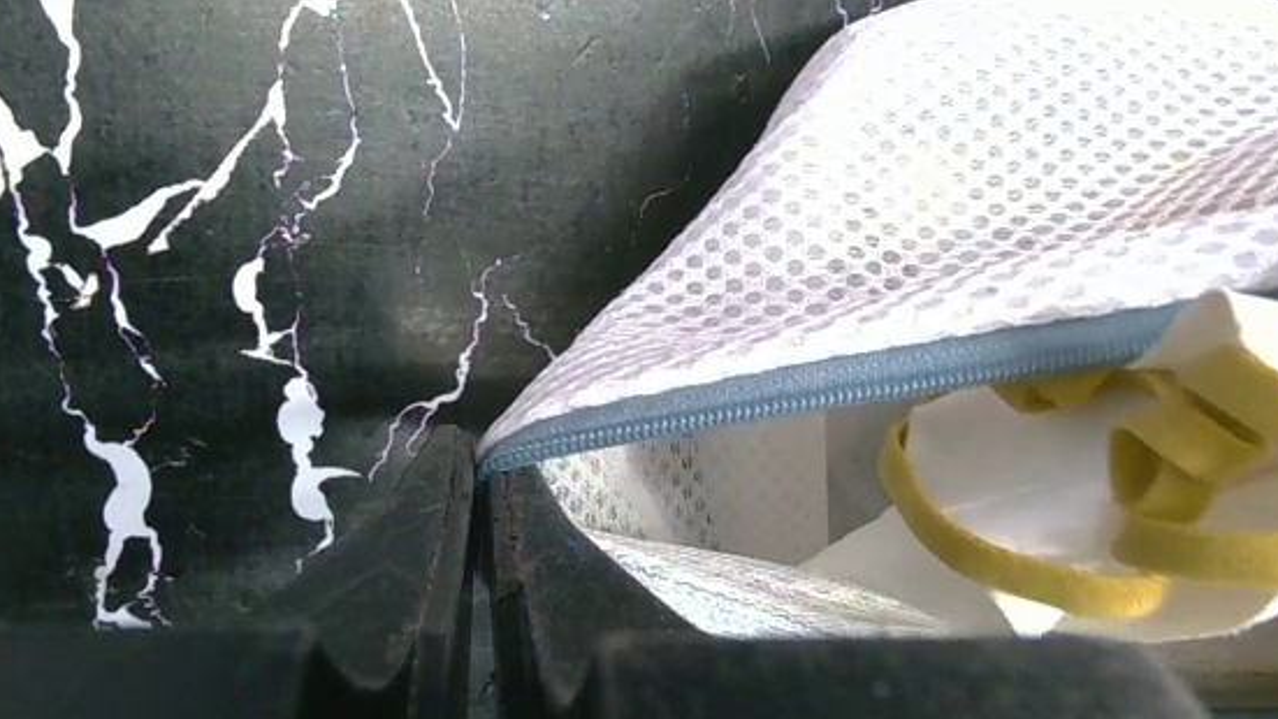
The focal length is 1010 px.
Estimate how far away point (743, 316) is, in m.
0.131
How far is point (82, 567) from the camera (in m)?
0.183
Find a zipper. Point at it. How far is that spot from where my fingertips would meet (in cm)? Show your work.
Where the fingertips would meet: pixel (478, 458), depth ≈ 14.9 cm
Zipper: pixel (1014, 353), depth ≈ 11.7 cm
Forward = object depth - fingertip depth = 11.7 - 14.9 = -3.2 cm
Right of the fingertips ≈ 6.4 cm
Down from the fingertips ≈ -1.6 cm
Total distance = sqrt(forward^2 + right^2 + down^2) = sqrt((-3.2)^2 + 6.4^2 + (-1.6)^2) = 7.3 cm
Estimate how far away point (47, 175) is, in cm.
16.6
